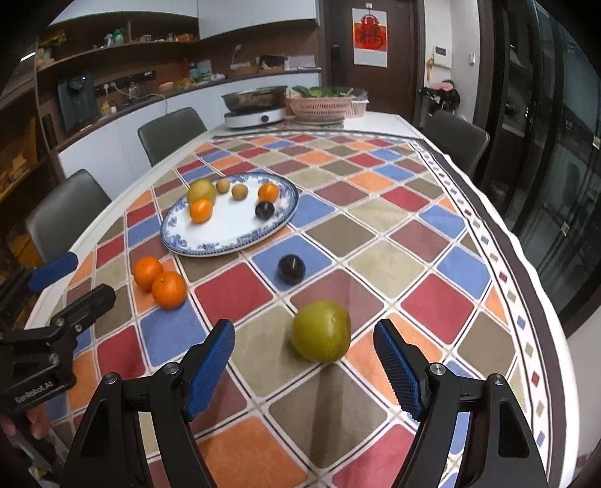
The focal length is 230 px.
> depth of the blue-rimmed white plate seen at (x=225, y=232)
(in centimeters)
30 centimeters
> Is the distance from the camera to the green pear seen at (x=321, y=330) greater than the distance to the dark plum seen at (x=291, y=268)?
No
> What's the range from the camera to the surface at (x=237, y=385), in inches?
6 inches
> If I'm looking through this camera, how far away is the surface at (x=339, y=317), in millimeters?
158 millimeters
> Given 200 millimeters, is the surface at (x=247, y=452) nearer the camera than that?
Yes
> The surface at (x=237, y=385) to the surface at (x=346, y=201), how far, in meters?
0.29 meters
